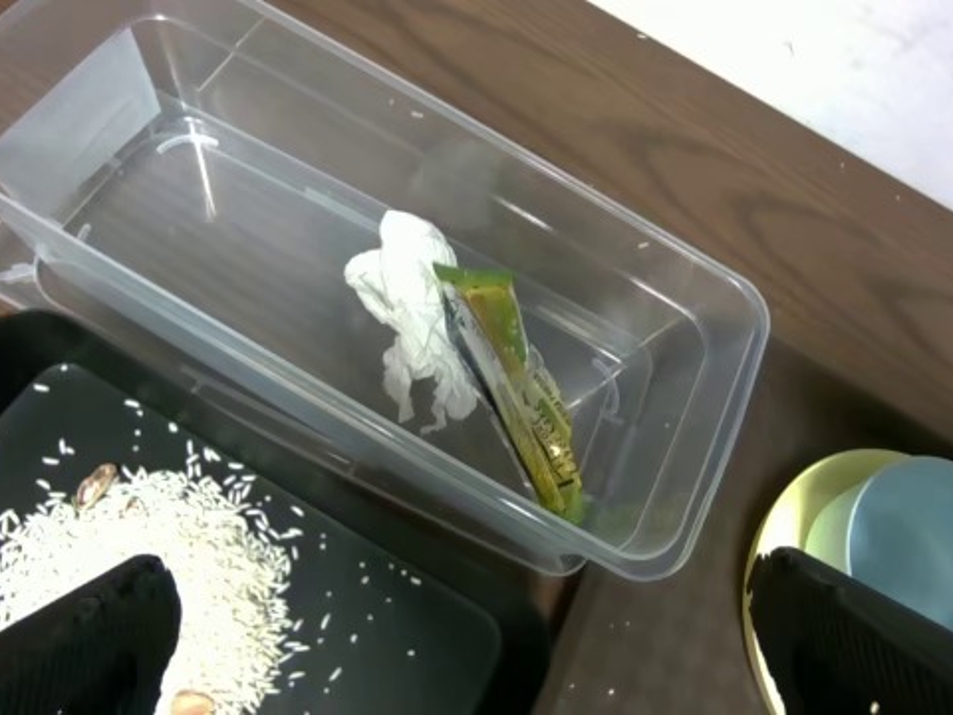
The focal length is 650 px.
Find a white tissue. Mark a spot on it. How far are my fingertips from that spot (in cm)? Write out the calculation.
Where the fingertips would meet: pixel (452, 587), depth ≈ 9.5 cm
White tissue: pixel (390, 277), depth ≈ 31.1 cm
Ahead = object depth - fingertip depth = 31.1 - 9.5 = 21.6 cm
Right of the fingertips ≈ -3.2 cm
Down from the fingertips ≈ -7.3 cm
Straight-line distance = √(ahead² + right² + down²) = √(21.6² + (-3.2)² + (-7.3)²) = 23.0 cm
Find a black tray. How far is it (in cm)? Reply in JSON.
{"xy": [457, 618], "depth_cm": 29.7}
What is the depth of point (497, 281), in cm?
32.7
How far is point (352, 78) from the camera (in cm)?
27.8
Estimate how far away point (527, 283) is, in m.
0.355
